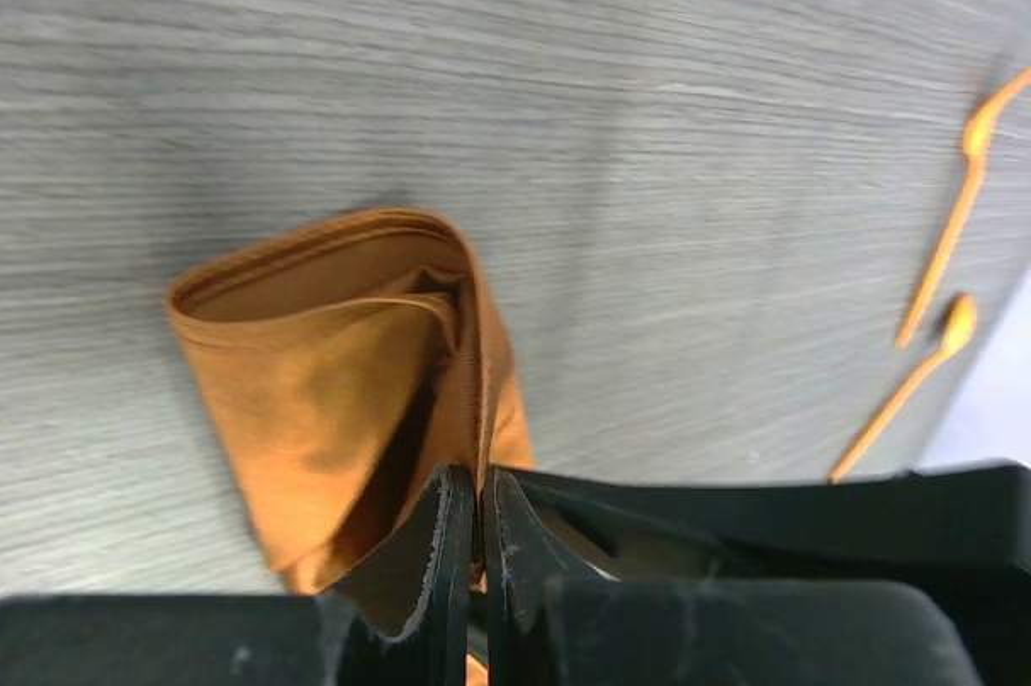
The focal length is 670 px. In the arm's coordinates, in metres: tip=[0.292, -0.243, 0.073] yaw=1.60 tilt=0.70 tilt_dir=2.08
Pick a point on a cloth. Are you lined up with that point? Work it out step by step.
Cloth: pixel (345, 342)
Going straight down, the gripper lands at: (380, 395)
Gap right in the picture ≈ -0.007 m
Gap up in the picture ≈ 0.017 m
Picture right, in the arm's axes = (cos(yaw), sin(yaw)) = (cos(1.60), sin(1.60)) = (-0.029, 1.000)
Picture up, in the arm's axes = (-sin(yaw), cos(yaw)) = (-1.000, -0.029)
Move = gap right · picture right + gap up · picture up = -0.007 · (-0.029, 1.000) + 0.017 · (-1.000, -0.029) = (-0.017, -0.007) m
New position = tip + move = (0.292, -0.243) + (-0.017, -0.007) = (0.275, -0.250) m
Distance to move = √((-0.017)² + (-0.007)²) = 0.018 m
Lined up (within 0.02 m)? 0.018 < 0.02, so yes
